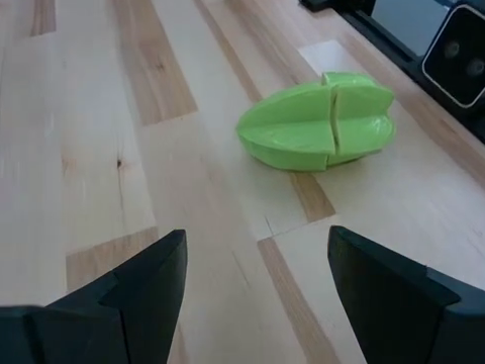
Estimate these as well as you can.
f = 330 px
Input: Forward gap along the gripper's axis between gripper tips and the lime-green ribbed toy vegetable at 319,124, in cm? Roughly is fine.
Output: 7 centimeters
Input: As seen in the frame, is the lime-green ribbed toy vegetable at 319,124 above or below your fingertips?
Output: above
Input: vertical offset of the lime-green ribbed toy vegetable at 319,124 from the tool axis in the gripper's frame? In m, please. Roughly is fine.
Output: 0.03 meters up
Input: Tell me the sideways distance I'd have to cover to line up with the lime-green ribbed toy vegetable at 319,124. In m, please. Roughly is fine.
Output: 0.04 meters right
